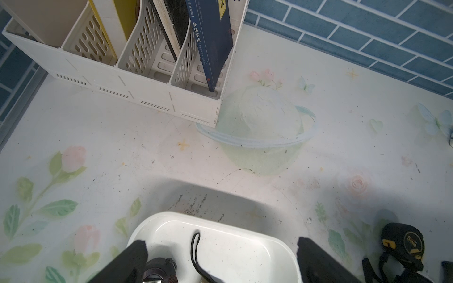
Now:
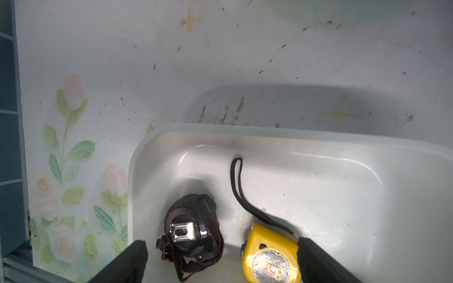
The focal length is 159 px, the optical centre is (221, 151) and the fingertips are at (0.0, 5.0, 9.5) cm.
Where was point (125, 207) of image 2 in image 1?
[88, 268]
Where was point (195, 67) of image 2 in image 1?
[180, 170]
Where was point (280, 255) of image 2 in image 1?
out of view
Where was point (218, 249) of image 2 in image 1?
out of view
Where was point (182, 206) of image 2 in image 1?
[154, 267]
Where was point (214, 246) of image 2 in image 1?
out of view
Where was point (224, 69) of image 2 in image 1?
[198, 176]
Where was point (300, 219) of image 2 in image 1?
[230, 278]
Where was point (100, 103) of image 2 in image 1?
[97, 174]
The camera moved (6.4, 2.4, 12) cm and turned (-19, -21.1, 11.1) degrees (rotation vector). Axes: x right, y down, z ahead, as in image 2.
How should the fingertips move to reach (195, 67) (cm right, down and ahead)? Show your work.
Match in image 1: (180, 170)
Lens distortion: small, but non-square pixels can throw off triangulation
Estimated depth ≈ 18.0 cm
Right of the camera ≈ -2.9 cm
Down from the camera ≈ -9.0 cm
From the fingertips = (right, down, depth) - fingertips = (-2.9, -9.0, 18.0) - (0.0, 5.0, 9.5) = (-2.9, -14.0, 8.5) cm
Between the fingers? no
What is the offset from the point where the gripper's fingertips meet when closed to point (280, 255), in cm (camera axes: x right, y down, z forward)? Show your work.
Match in image 1: out of view, so can't triangulate
Estimated depth ≈ 15.7 cm
Right of the camera ≈ 5.9 cm
Down from the camera ≈ 9.7 cm
From the fingertips = (right, down, depth) - fingertips = (5.9, 9.7, 15.7) - (0.0, 5.0, 9.5) = (5.9, 4.7, 6.2) cm
Between the fingers? no
